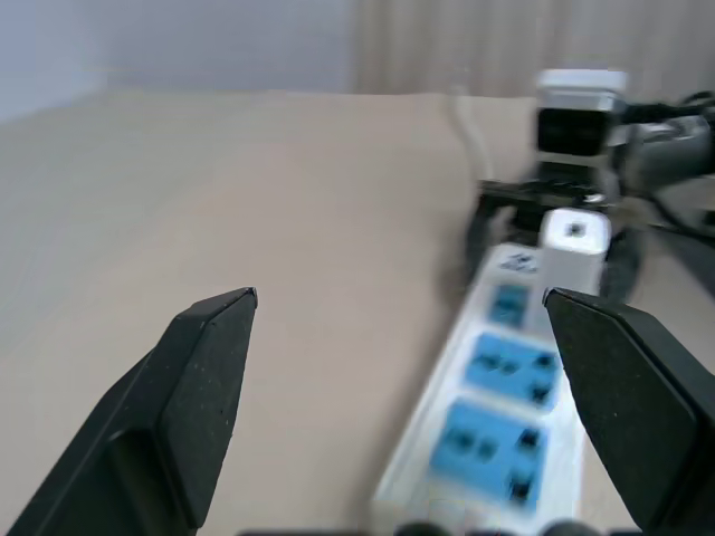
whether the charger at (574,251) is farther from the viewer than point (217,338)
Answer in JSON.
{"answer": true}
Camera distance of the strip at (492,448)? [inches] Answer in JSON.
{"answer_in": 6.3}
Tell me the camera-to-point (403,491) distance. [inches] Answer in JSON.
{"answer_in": 6.1}
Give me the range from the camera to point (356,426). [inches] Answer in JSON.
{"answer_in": 8.1}
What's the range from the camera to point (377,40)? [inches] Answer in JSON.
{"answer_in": 44.0}
